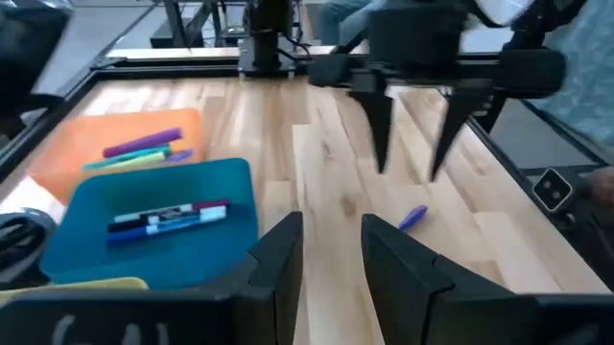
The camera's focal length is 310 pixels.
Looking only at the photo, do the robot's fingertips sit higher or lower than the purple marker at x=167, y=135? Lower.
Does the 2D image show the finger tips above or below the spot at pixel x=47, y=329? Above.
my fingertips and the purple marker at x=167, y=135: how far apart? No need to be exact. 42 centimetres.
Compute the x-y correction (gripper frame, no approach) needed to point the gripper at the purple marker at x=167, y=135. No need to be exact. 22 centimetres left, 5 centimetres down.
